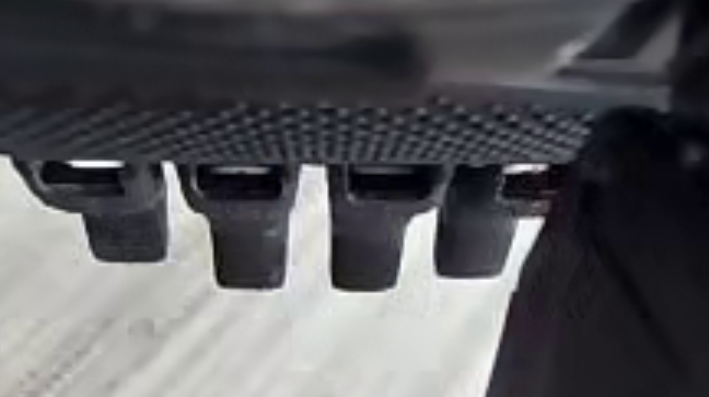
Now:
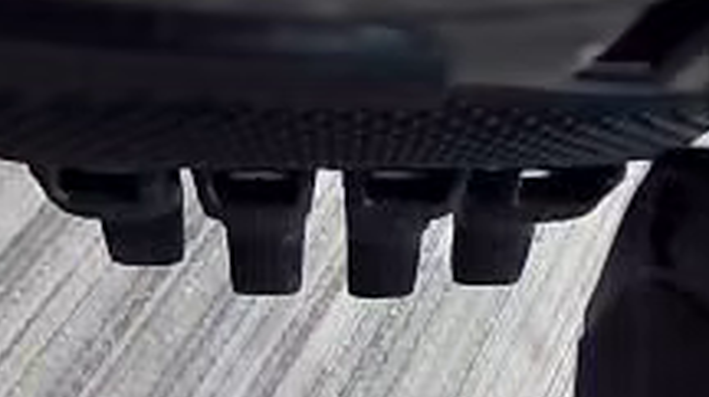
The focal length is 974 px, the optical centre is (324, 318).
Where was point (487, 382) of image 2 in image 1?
hidden
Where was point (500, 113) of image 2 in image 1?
on the gripper
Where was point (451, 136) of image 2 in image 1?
on the gripper
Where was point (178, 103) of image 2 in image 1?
on the gripper
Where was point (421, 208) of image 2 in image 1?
on the gripper
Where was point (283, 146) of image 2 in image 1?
on the gripper
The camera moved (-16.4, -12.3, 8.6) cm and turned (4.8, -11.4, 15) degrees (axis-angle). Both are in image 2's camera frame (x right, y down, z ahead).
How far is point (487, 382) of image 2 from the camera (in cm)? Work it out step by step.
Same point in image 1: hidden, so can't triangulate
Depth by eye ≈ 65.0 cm
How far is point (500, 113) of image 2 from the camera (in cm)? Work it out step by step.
Same point in image 1: it moves with the camera, so can't triangulate
Depth by eye ≈ 6.4 cm
